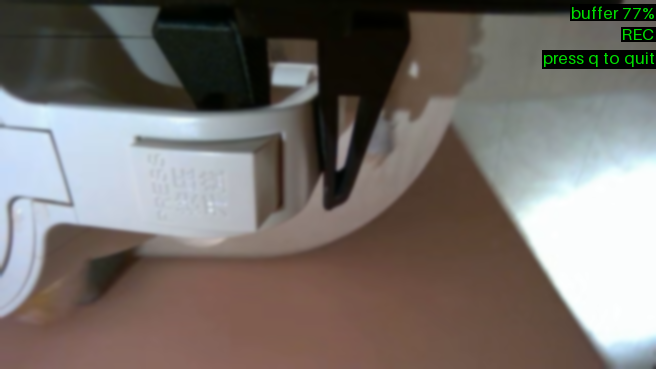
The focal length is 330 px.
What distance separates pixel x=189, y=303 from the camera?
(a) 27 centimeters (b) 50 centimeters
(b)

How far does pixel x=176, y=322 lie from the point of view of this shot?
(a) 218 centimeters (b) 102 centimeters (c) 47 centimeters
(c)

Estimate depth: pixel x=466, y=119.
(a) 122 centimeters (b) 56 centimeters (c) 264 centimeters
(a)

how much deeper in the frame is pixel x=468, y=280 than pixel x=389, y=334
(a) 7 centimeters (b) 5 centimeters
(a)

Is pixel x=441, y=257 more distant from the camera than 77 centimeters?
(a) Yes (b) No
(b)

